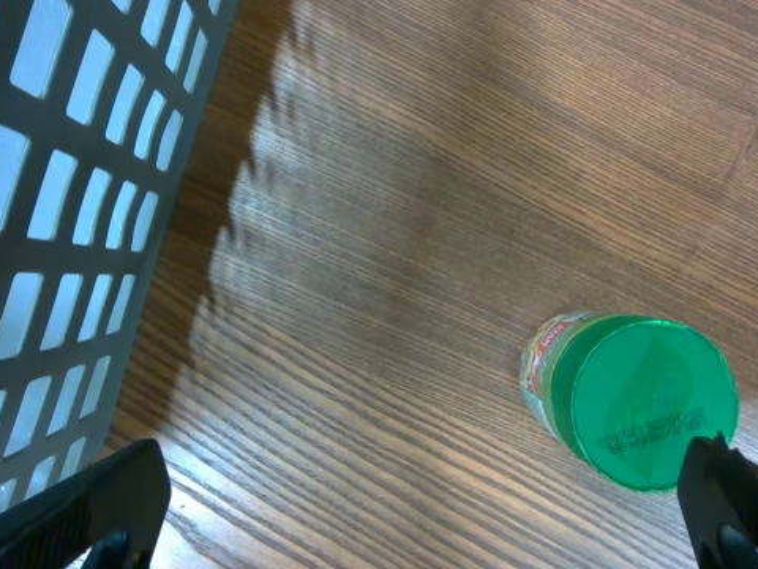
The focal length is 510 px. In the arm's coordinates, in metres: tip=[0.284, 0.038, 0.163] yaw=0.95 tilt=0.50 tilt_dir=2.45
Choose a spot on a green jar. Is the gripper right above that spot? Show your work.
Green jar: at (626, 380)
Where the gripper would land: (410, 365)
Offset right in the image ≈ 0.080 m
Offset up in the image ≈ 0.004 m
Image right, in the arm's axes = (cos(yaw), sin(yaw)) = (cos(0.95), sin(0.95)) = (0.582, 0.813)
Image up, in the arm's axes = (-sin(yaw), cos(yaw)) = (-0.813, 0.582)
Move = offset right · image right + offset up · image up = 0.080 · (0.582, 0.813) + 0.004 · (-0.813, 0.582) = (0.043, 0.067) m
Goal = tip + move = (0.284, 0.038) + (0.043, 0.067) = (0.327, 0.105) m
Distance to move = √(0.043² + 0.067²) = 0.080 m
Lined up (within 0.02 m)? 0.080 ≥ 0.02, so no
